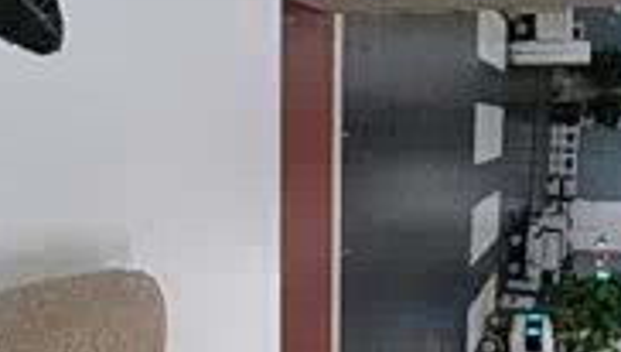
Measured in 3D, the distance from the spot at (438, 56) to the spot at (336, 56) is 200.9 cm.
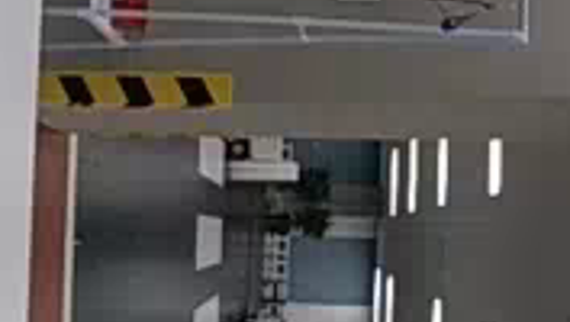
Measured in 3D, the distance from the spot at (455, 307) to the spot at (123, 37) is 636.1 cm.
